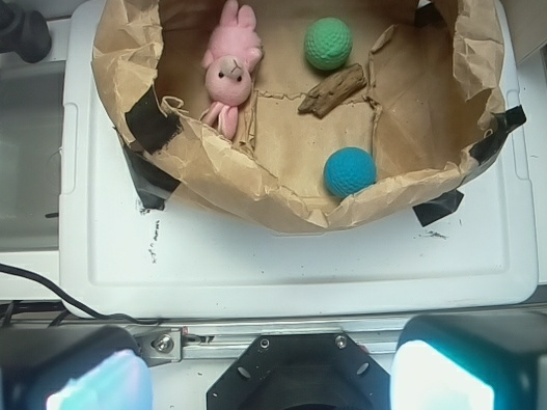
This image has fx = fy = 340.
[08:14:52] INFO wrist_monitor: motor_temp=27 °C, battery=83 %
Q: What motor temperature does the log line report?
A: 27 °C
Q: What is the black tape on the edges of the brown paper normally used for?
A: It is normally used for sticking things together or holding them in place.
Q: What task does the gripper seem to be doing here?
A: Picking up objects from a paper-lined bin
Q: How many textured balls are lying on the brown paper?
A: There are two balls.
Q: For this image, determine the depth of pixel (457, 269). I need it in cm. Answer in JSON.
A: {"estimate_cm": 28.4}
